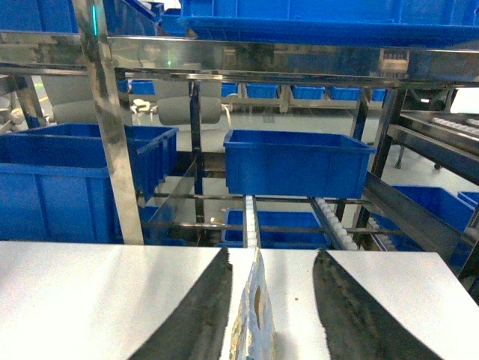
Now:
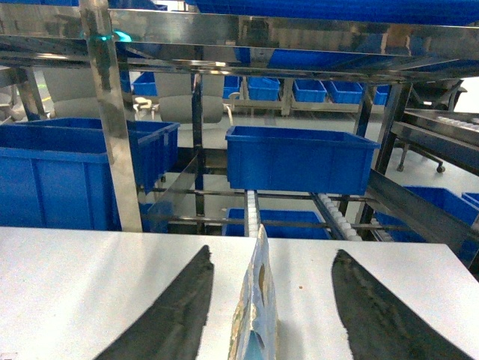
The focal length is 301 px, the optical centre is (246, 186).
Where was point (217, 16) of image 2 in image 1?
[213, 43]
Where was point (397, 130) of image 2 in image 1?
[392, 133]
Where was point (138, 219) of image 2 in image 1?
[140, 231]
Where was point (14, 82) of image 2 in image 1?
[13, 90]
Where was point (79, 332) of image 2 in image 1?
[86, 347]
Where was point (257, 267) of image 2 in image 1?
[253, 291]
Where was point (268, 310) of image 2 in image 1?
[264, 330]
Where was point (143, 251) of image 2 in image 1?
[145, 265]
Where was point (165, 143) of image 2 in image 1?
[164, 149]
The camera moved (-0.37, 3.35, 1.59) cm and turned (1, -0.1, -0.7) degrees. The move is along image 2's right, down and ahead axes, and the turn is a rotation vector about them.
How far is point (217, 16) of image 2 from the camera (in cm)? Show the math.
Match in image 1: (213, 43)
Lens distortion: small
Corrected for the turn = (213, 43) rotated by (-1, 0.1, 0.7) degrees = (215, 49)
Parallax in y = 49 - 16 = 33 px
Pixels from centre = 49 - 186 = -137 px
Depth = (focal length * move down - pixels from centre * move ahead) / parallax = (301 * 3.35 - (-137) * 1.59) / 33 = (1008.35 - (-217.83)) / 33 = 1226.18 / 33 = 37.2 cm
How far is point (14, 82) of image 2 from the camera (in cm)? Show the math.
Match in image 1: (13, 90)
Lens distortion: small
Corrected for the turn = (13, 90) rotated by (-1, 0.1, 0.7) degrees = (16, 93)
Parallax in y = 93 - 82 = 11 px
Pixels from centre = 93 - 186 = -93 px
Depth = (focal length * move down - pixels from centre * move ahead) / parallax = (301 * 3.35 - (-93) * 1.59) / 11 = (1008.35 - (-147.87)) / 11 = 1156.22 / 11 = 105.1 cm
